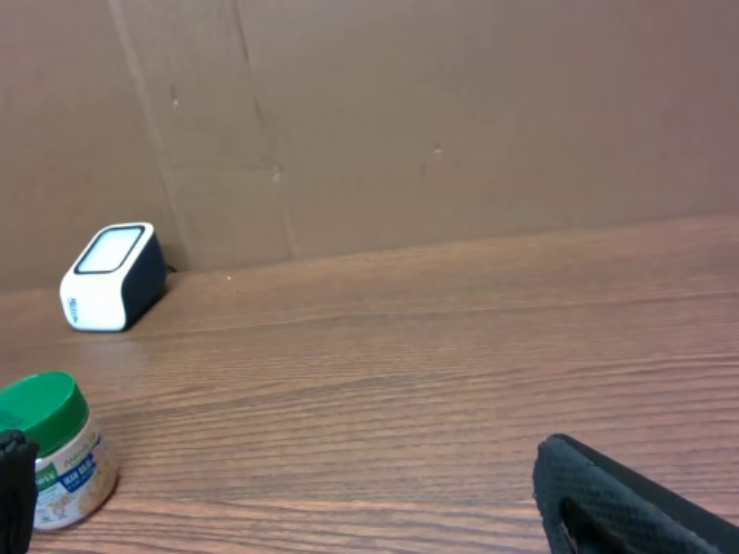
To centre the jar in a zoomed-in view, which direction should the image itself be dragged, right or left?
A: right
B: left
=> A
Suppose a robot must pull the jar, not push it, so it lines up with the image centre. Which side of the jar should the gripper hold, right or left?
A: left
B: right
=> B
